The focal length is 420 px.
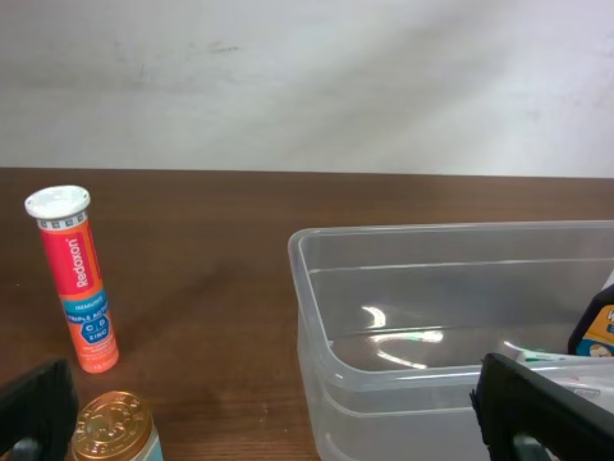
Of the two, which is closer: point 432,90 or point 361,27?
point 361,27

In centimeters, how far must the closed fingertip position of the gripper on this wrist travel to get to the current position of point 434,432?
18.9

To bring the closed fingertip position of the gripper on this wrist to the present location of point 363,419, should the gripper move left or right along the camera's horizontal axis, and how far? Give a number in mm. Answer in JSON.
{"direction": "right", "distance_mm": 38}

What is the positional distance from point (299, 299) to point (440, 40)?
47.2cm

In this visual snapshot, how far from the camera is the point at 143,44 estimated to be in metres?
0.52

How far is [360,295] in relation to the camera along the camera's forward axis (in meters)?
0.34

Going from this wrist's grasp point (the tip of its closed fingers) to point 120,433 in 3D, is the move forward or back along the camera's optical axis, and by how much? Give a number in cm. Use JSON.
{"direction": "forward", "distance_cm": 10.7}

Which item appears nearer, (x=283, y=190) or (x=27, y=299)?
(x=27, y=299)

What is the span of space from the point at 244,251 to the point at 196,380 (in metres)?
0.17

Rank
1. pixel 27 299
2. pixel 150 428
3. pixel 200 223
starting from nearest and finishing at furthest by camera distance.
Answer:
pixel 150 428 < pixel 27 299 < pixel 200 223

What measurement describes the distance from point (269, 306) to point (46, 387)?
291 mm

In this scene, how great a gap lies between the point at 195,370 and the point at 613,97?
0.69m

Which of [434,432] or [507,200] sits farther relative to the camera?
[507,200]

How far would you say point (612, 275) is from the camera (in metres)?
0.35

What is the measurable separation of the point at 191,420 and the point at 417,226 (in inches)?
8.22

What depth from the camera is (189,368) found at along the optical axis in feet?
0.99

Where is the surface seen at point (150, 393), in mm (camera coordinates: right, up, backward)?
(-109, -114, -281)

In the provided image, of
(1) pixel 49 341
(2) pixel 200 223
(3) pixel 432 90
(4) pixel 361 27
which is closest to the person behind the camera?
(1) pixel 49 341

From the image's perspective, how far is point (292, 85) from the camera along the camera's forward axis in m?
0.57

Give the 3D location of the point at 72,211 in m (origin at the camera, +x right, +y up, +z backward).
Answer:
(-0.134, 0.011, -0.227)

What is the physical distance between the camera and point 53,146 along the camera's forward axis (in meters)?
0.57

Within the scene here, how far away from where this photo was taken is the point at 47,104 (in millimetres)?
546

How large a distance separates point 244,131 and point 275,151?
0.05m

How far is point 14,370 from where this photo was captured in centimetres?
28.6

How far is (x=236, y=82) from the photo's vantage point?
0.56 meters

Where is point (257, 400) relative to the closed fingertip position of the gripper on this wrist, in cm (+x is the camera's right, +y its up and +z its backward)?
(-2.7, -8.4, -19.1)

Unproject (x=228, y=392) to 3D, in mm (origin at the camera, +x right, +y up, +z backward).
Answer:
(-56, -114, -289)
